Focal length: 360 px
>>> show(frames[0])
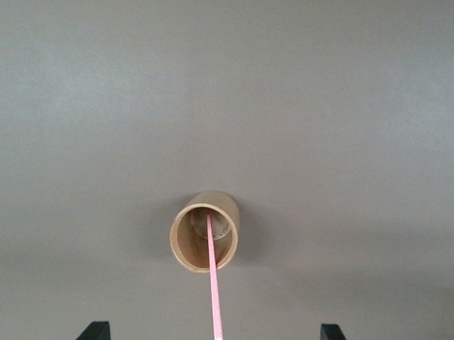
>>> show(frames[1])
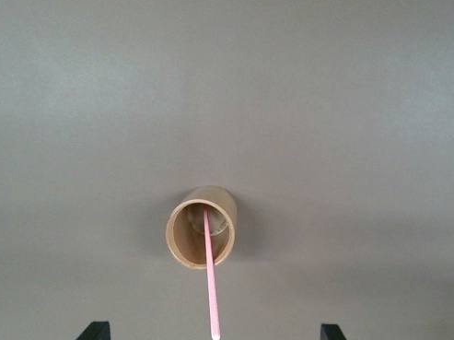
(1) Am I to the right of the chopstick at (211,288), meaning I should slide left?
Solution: yes
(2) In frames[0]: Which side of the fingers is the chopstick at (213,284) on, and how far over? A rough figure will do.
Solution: 2 centimetres to the left
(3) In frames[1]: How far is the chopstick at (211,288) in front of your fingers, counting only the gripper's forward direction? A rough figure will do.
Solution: approx. 20 centimetres
